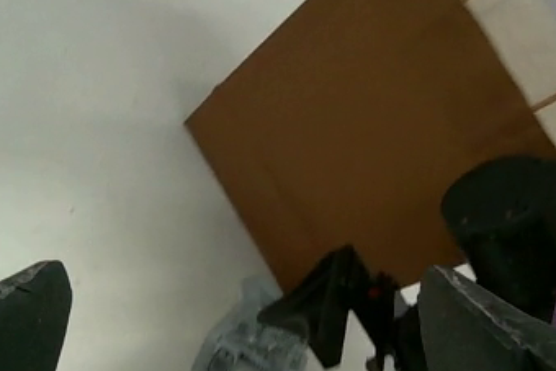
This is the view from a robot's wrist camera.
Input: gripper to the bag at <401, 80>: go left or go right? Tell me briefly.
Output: Right.
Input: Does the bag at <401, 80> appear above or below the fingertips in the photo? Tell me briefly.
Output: The bag at <401, 80> appears above the fingertips in the photo.
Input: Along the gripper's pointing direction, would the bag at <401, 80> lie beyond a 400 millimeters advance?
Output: No
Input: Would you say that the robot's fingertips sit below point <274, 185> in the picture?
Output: Yes.
